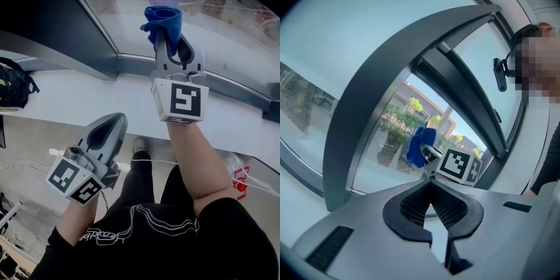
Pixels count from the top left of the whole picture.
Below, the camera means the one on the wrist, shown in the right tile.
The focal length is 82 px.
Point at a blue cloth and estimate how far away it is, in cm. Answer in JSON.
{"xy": [417, 146], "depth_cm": 28.1}
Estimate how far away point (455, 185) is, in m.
0.090
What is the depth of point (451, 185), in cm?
9.0
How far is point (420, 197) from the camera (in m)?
0.081
